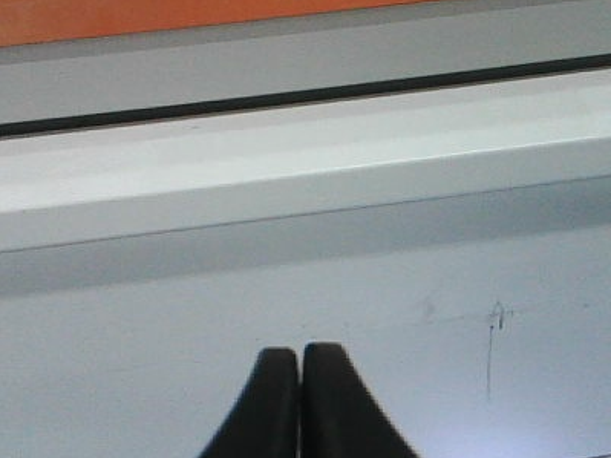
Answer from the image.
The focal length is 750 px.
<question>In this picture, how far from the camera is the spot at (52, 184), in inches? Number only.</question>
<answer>12.3</answer>
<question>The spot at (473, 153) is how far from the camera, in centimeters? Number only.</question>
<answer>31.8</answer>
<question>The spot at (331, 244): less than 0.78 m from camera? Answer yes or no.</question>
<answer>yes</answer>
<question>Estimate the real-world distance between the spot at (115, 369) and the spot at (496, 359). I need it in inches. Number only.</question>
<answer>7.3</answer>
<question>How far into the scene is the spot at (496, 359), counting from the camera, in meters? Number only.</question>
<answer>0.378</answer>
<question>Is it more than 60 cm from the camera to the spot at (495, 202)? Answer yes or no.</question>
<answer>no</answer>
